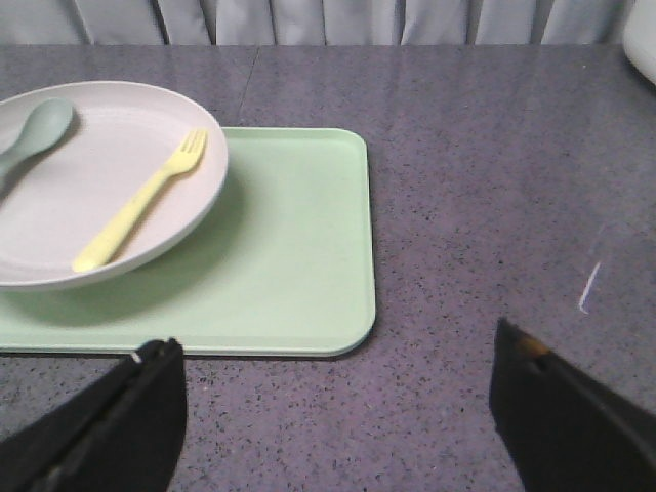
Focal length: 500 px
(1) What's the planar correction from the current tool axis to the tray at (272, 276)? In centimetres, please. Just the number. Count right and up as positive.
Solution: [-4.4, -8.9]
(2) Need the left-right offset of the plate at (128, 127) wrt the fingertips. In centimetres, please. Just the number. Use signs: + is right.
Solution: -18.8
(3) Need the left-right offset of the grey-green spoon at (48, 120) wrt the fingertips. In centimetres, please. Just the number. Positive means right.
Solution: -25.3
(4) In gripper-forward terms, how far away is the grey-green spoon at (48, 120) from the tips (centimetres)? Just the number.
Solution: 36.3
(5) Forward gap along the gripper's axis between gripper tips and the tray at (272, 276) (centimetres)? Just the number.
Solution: 24.0
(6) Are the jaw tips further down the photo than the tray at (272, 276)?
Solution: yes
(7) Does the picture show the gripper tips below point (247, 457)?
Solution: no
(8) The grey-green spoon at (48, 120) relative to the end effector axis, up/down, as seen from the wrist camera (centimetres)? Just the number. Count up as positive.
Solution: +0.6
